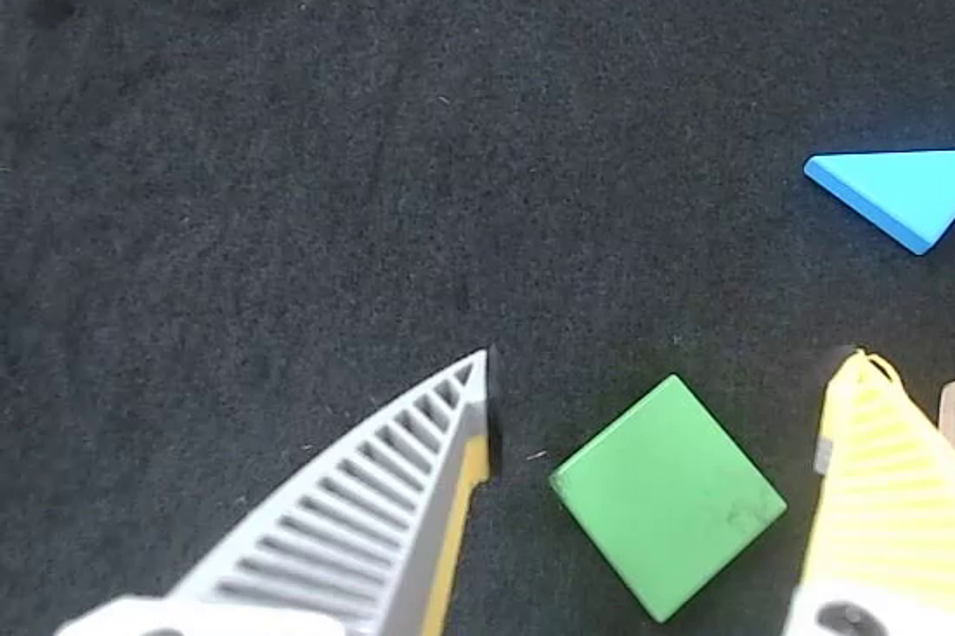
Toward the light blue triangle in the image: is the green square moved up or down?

Up

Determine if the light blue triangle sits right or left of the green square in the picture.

Right

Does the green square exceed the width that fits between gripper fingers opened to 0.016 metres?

Yes

